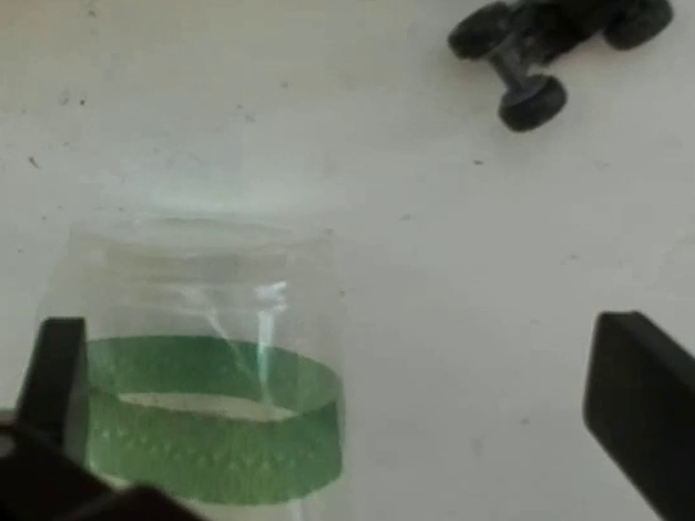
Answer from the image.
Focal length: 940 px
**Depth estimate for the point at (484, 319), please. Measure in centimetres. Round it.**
Its depth is about 23 centimeters.

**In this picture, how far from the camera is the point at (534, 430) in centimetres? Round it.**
It's 24 centimeters away.

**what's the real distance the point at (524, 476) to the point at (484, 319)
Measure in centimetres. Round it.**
~4 centimeters

